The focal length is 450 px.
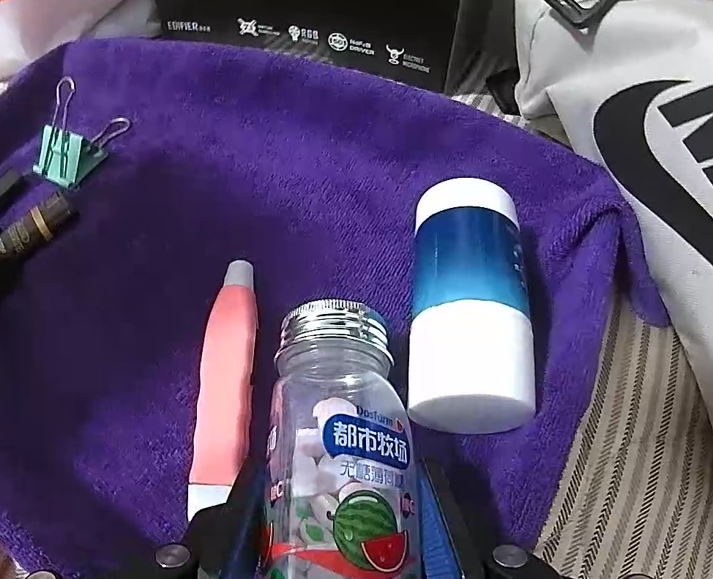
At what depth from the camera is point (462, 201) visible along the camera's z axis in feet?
0.445

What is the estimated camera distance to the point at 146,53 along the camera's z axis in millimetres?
205

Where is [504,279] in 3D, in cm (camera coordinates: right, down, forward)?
(4.1, -0.4, 12.0)

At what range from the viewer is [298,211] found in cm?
17.5

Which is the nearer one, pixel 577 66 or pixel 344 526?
pixel 344 526

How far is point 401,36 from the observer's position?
0.215m

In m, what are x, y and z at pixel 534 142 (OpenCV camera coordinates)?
(0.067, -0.058, 0.156)

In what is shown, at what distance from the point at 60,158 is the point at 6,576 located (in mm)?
187

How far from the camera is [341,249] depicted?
0.542ft

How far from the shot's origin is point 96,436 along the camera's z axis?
124 mm

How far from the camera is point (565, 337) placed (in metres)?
0.121

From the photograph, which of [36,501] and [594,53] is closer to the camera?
[36,501]

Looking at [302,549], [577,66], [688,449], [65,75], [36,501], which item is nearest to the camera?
[302,549]

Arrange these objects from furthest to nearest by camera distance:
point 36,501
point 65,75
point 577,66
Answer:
1. point 65,75
2. point 577,66
3. point 36,501

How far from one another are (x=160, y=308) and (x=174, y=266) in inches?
0.73

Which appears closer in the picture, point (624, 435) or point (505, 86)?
point (624, 435)

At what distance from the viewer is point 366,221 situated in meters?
0.173

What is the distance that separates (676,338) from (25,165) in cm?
33.3

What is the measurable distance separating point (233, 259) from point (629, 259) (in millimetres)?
146

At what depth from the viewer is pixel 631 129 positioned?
13.0 centimetres

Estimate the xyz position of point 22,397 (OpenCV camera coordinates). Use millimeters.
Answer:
(-123, 35, 129)

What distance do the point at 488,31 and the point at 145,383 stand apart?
241mm

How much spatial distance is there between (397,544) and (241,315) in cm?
8.2
